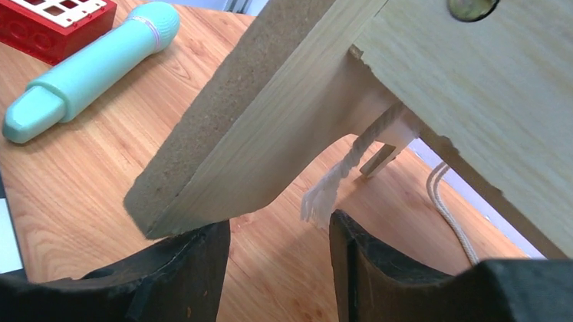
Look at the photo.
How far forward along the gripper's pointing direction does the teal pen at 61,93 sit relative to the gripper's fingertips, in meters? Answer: About 0.094 meters.
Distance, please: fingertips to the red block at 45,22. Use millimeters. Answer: About 243 millimeters.
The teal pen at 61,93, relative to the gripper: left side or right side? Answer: Left.
